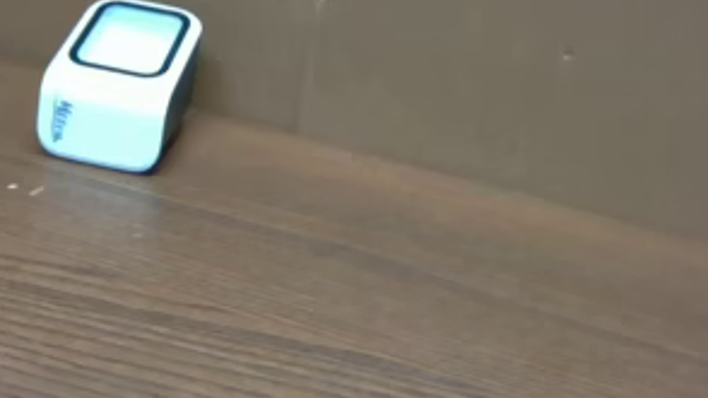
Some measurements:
1. Would you say pixel <699, 256> or pixel <208, 314> is farther from the camera?
pixel <699, 256>
2. Depth of pixel <494, 348> from the viewer?
about 17.4 inches
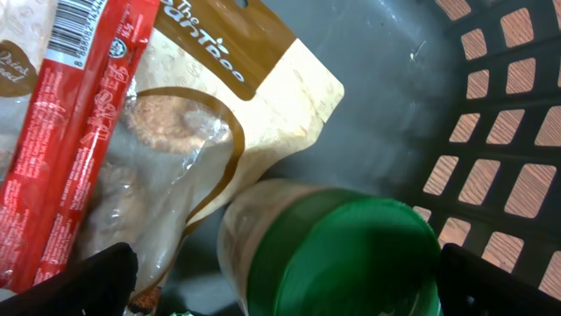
3. Would you say pixel <370, 296> or pixel <155, 18> is farther from the camera?
pixel <155, 18>
4. Depth of pixel <216, 203> from the viewer?
about 5.8 inches
